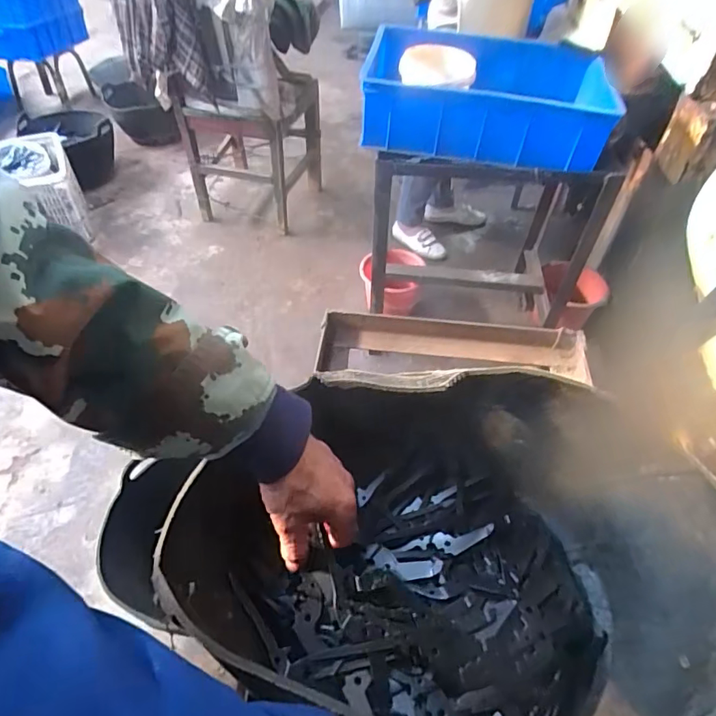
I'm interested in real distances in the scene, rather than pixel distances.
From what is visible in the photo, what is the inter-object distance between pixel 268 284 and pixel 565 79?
1112 millimetres

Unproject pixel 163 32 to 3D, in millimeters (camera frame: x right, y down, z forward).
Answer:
(-563, -940, 1471)

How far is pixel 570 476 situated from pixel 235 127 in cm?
173.3

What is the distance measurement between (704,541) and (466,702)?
228 mm

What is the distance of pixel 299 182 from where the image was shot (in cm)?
217.2

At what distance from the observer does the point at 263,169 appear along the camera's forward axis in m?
2.434

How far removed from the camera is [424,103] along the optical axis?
1.022 m

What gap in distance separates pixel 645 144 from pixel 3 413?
77.69 inches

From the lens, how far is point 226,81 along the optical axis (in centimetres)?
158.6

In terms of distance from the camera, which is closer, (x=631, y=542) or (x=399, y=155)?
(x=631, y=542)

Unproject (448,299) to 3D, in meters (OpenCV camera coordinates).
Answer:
(0.291, -0.190, 1.644)

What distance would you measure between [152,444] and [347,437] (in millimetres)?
260

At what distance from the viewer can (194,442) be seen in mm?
361

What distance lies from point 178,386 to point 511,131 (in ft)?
3.136

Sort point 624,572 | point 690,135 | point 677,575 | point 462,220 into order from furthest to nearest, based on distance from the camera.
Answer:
point 462,220
point 690,135
point 624,572
point 677,575

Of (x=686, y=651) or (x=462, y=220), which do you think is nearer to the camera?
(x=686, y=651)

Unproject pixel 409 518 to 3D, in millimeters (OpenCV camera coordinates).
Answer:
(55, 171, 544)

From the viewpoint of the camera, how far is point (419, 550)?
1.674 ft

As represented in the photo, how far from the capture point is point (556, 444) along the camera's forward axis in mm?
517

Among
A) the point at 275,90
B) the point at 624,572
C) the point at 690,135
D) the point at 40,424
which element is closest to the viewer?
the point at 624,572

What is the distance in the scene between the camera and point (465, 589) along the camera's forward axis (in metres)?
0.460

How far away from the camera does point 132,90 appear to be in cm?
242.1
